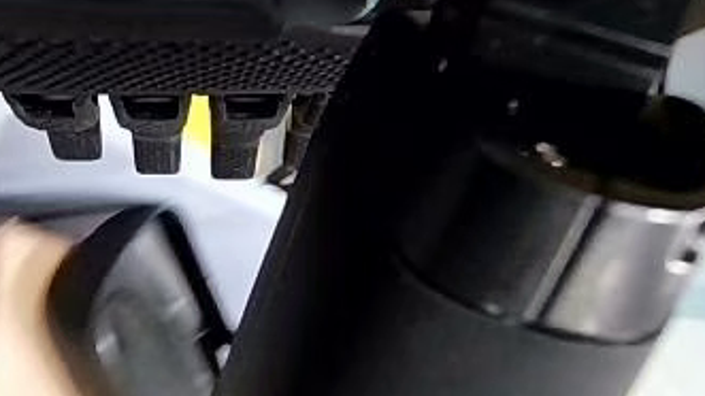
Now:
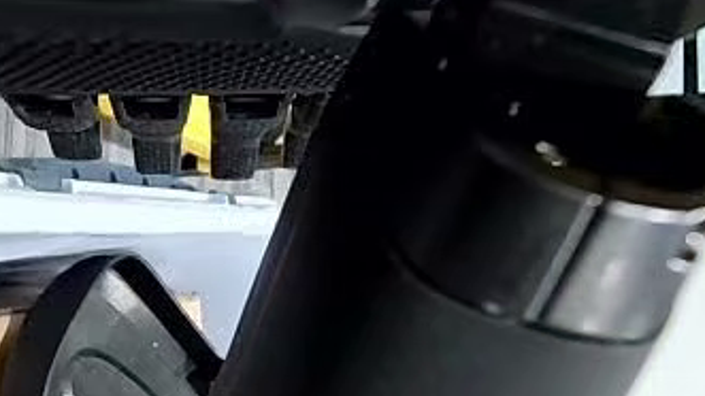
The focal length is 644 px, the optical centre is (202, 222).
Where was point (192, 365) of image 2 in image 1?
[208, 327]
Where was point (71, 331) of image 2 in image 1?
[118, 254]
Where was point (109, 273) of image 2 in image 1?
[153, 214]
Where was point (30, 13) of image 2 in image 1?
on the gripper
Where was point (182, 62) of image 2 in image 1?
on the gripper
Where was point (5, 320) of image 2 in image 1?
[64, 238]
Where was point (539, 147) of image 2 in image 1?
on the gripper
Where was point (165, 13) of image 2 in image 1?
on the gripper
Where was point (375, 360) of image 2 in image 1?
on the gripper
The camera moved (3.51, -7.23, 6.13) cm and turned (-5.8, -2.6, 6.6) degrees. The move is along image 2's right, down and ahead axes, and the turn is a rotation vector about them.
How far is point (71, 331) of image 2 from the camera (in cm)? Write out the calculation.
In image 1: (118, 254)
Lens distortion: small
Corrected for the turn = (118, 254) rotated by (5.8, 2.6, -6.6) degrees = (148, 197)
Shift in y = 197 - 331 = -134 px
Pixels from centre = 197 - 222 = -25 px
Depth = (focal length * move down - pixels from centre * move ahead) / shift = (644 * (-7.23) - (-25) * 6.13) / (-134) = (-4656.12 - (-153.25)) / (-134) = -4502.87 / (-134) = 33.6 cm
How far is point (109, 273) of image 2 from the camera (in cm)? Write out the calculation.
In image 1: (153, 214)
Lens distortion: small
Corrected for the turn = (153, 214) rotated by (5.8, 2.6, -6.6) degrees = (178, 153)
Shift in y = 153 - 273 = -120 px
Pixels from centre = 153 - 222 = -69 px
Depth = (focal length * move down - pixels from centre * move ahead) / shift = (644 * (-7.23) - (-69) * 6.13) / (-120) = (-4656.12 - (-422.97)) / (-120) = -4233.15 / (-120) = 35.3 cm
